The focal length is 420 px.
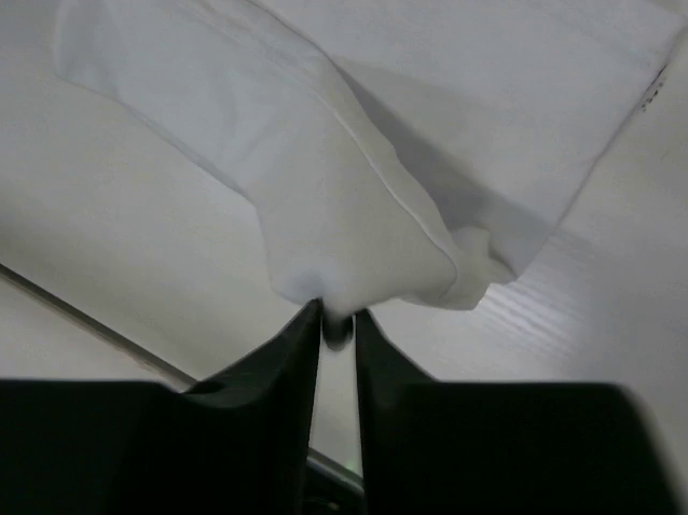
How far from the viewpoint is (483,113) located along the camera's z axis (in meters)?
0.22

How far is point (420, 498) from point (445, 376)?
27.3cm

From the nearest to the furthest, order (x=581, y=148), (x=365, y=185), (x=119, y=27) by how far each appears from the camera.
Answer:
(x=365, y=185) → (x=581, y=148) → (x=119, y=27)

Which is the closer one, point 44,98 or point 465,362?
point 465,362

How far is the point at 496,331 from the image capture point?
26.2cm

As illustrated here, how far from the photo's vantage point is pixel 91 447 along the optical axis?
0.104 feet

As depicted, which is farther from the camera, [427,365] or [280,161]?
[427,365]

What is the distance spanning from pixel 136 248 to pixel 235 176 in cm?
13.9

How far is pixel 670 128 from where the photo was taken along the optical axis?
0.632 feet

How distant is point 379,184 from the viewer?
185mm

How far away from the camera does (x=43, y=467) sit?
31 millimetres

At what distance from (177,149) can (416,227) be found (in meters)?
0.19

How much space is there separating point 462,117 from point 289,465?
19.4cm

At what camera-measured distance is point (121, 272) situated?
14.09 inches

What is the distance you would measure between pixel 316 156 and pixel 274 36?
0.08m

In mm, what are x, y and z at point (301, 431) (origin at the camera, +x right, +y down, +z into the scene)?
(-10, 40, 96)

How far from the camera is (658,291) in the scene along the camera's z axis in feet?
0.72

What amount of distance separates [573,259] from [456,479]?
0.763 feet

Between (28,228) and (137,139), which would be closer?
(137,139)

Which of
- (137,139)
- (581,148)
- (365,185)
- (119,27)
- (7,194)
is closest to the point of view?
(365,185)

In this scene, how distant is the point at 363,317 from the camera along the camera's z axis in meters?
0.12

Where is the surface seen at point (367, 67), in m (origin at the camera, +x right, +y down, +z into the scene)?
(0.013, -0.103, 0.226)

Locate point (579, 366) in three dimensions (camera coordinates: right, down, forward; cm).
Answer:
(14.2, 6.6, 25.1)
